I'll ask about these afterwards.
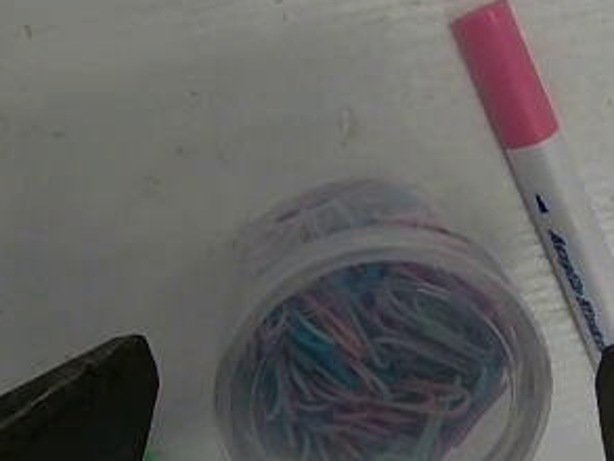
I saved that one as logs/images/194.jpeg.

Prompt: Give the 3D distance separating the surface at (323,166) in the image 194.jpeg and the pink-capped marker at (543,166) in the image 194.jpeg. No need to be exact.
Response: Around 5 centimeters

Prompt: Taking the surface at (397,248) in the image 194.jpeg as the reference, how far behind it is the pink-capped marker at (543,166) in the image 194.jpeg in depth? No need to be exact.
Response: Around 3 centimeters

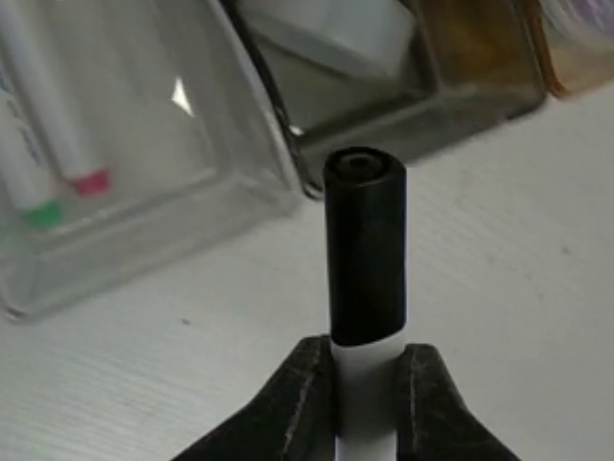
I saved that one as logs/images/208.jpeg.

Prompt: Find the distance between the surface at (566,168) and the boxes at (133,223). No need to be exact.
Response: Around 17 centimeters

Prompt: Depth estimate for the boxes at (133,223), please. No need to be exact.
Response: Around 27 centimeters

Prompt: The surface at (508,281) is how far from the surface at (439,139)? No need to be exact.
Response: Around 10 centimeters

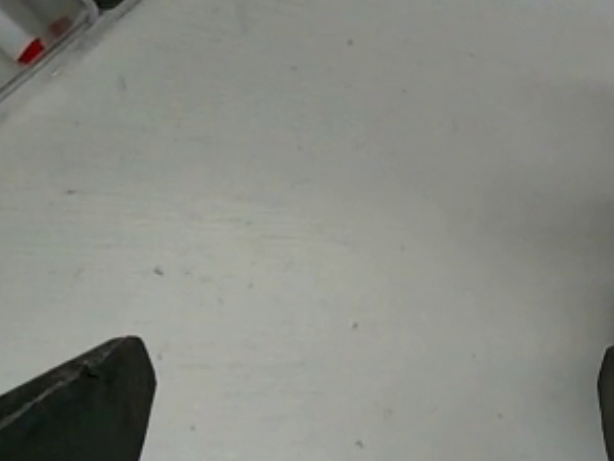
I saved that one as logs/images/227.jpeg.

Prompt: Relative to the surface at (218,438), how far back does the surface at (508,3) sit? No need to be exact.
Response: Around 9 centimeters

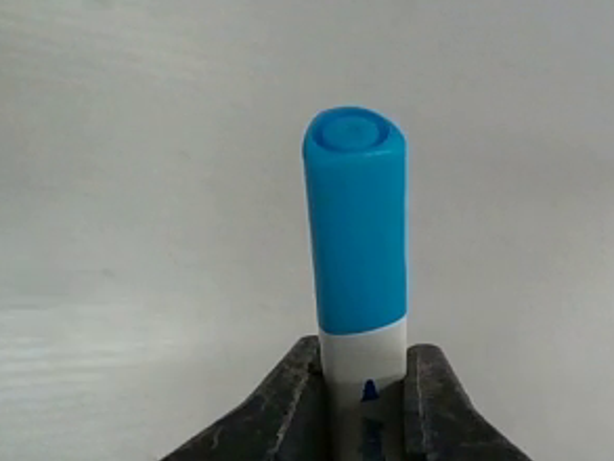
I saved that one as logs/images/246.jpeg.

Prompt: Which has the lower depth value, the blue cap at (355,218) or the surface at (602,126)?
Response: The blue cap at (355,218)

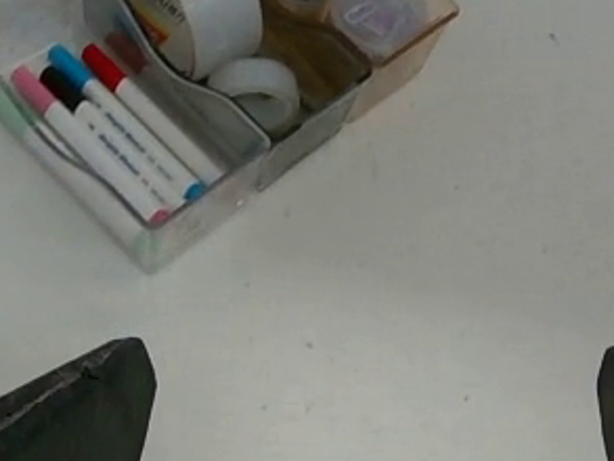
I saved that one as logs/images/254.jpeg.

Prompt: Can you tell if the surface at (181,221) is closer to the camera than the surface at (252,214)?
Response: Yes

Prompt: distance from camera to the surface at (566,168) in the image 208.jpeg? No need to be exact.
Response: Around 32 centimeters

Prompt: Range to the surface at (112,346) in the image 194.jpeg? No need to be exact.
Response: Around 14 centimeters

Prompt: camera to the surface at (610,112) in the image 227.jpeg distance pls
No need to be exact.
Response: Around 47 centimeters

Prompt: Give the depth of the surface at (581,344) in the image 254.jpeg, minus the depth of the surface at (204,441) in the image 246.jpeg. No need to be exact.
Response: 39 centimeters

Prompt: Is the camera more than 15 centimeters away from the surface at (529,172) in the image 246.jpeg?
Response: Yes

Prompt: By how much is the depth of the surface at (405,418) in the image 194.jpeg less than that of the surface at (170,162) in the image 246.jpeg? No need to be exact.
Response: 12 centimeters

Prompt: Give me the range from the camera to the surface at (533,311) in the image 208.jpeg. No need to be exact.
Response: Around 32 centimeters

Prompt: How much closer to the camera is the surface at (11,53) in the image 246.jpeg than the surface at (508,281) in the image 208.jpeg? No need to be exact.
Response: 8 centimeters

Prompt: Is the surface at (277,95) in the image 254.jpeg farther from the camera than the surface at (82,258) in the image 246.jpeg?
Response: Yes

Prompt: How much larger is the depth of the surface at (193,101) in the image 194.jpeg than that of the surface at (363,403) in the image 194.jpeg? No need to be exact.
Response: Around 3 centimeters

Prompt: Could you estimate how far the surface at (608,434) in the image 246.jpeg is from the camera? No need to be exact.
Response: Around 42 centimeters

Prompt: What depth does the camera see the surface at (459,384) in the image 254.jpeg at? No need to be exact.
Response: Around 46 centimeters

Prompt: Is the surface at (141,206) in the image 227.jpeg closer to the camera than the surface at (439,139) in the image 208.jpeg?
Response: No

